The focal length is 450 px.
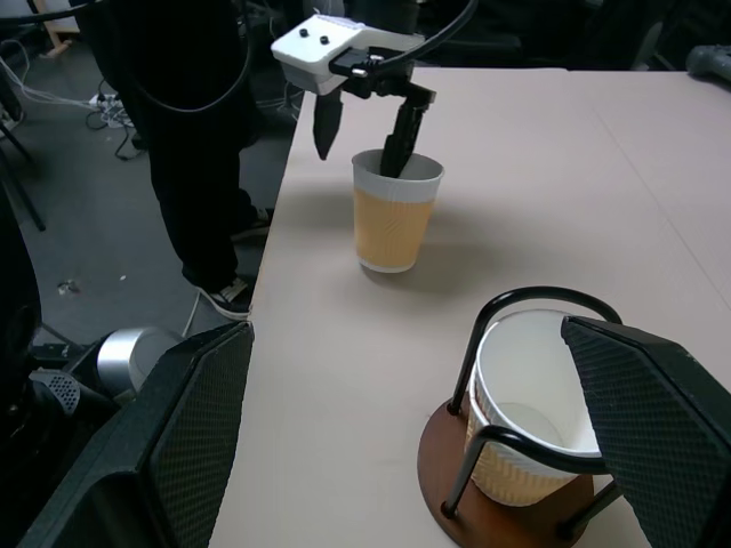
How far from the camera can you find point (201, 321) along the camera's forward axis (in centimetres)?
135.2

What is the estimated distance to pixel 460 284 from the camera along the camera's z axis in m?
0.391

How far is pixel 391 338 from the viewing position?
353 millimetres

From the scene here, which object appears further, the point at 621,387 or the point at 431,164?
the point at 431,164

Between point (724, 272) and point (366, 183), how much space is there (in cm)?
34.2

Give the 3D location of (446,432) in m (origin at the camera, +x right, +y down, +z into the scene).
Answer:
(0.058, 0.107, 0.296)

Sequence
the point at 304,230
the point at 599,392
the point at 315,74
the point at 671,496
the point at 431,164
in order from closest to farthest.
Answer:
1. the point at 671,496
2. the point at 599,392
3. the point at 315,74
4. the point at 431,164
5. the point at 304,230

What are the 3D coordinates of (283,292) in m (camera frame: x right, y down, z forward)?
(-0.064, 0.019, 0.386)

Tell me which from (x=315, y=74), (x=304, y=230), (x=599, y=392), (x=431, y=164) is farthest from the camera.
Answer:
(x=304, y=230)

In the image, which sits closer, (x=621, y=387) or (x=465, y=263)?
(x=621, y=387)

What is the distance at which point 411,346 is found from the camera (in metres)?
0.348

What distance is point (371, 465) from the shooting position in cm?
28.5

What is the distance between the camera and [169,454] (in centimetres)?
6.2

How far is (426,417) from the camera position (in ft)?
1.009

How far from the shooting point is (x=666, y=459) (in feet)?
0.226

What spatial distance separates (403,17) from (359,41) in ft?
0.119

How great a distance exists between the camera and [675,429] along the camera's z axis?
67mm

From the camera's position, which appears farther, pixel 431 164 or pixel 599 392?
pixel 431 164

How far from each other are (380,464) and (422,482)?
0.028 metres

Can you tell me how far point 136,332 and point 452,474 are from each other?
13.27 inches

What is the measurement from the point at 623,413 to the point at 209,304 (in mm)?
1413

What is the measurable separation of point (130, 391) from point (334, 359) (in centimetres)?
21.5

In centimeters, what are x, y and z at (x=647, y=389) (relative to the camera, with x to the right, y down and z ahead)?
(4.8, 2.0, 7.4)
